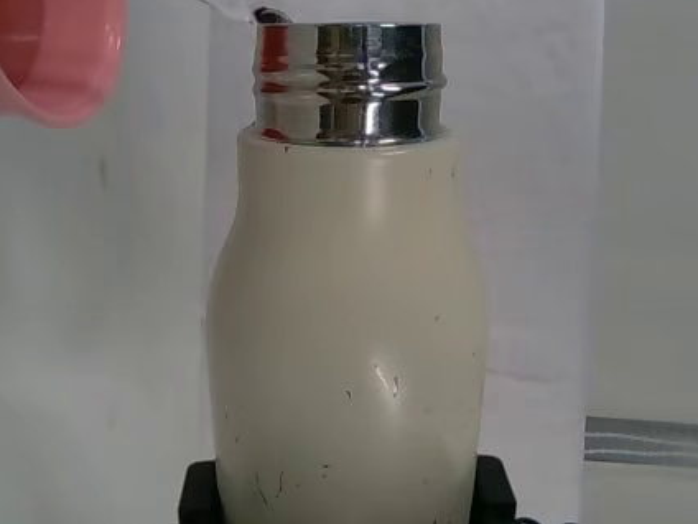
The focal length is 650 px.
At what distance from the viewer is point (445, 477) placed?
14.8cm

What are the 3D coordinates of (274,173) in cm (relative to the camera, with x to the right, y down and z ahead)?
(-1.5, -1.8, 12.9)

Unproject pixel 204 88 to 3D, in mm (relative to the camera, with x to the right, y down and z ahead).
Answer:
(-108, -130, 480)

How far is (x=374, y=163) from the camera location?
0.411ft

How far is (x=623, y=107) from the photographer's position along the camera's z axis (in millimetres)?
770

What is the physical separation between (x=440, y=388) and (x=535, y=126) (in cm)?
43.3

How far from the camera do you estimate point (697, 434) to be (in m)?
0.76

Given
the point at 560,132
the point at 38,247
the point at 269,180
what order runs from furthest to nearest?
1. the point at 560,132
2. the point at 38,247
3. the point at 269,180

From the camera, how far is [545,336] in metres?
0.53

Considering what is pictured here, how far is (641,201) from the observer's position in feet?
2.52

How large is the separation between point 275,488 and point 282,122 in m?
0.08

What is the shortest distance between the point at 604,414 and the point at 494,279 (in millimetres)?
336

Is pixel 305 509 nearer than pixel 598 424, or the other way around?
pixel 305 509

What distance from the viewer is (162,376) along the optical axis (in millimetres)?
416

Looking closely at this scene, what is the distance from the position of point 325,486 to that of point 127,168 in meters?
0.27

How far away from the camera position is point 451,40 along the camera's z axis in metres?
0.54

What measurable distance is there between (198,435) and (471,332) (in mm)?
396

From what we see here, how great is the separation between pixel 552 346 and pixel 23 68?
461 mm

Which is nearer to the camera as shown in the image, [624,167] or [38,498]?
[38,498]

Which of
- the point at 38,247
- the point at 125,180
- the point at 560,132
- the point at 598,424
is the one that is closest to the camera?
the point at 38,247

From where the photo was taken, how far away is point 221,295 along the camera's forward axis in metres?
0.14

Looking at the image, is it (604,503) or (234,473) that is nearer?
(234,473)

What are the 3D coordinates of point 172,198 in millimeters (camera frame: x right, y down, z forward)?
(-117, -42, 424)
